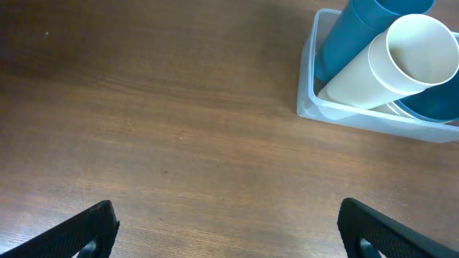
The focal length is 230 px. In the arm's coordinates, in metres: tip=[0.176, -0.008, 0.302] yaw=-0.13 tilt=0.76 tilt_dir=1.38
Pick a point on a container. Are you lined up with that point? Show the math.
Container: pixel (314, 108)
Spot straight below the gripper: (217, 204)
Error right in the picture ≈ 0.157 m
Error up in the picture ≈ 0.155 m
Picture right, in the arm's axes = (cos(yaw), sin(yaw)) = (cos(-0.13), sin(-0.13)) = (0.992, -0.130)
Picture up, in the arm's axes = (-sin(yaw), cos(yaw)) = (0.130, 0.992)
Move = error right × picture right + error up × picture up = 0.157 × (0.992, -0.130) + 0.155 × (0.130, 0.992) = (0.176, 0.133) m
Target = tip + move = (0.176, -0.008) + (0.176, 0.133) = (0.352, 0.125) m
Length of the move = √(0.176² + 0.133²) = 0.221 m
Lined up (within 0.02 m)? 0.221 ≥ 0.02, so no
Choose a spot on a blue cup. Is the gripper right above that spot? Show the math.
Blue cup: pixel (368, 15)
Spot straight below the gripper: (217, 204)
Error right in the picture ≈ 0.189 m
Error up in the picture ≈ 0.237 m
Picture right, in the arm's axes = (cos(yaw), sin(yaw)) = (cos(-0.13), sin(-0.13)) = (0.992, -0.130)
Picture up, in the arm's axes = (-sin(yaw), cos(yaw)) = (0.130, 0.992)
Move = error right × picture right + error up × picture up = 0.189 × (0.992, -0.130) + 0.237 × (0.130, 0.992) = (0.218, 0.211) m
Target = tip + move = (0.176, -0.008) + (0.218, 0.211) = (0.394, 0.203) m
Length of the move = √(0.218² + 0.211²) = 0.303 m
Lined up (within 0.02 m)? 0.303 ≥ 0.02, so no
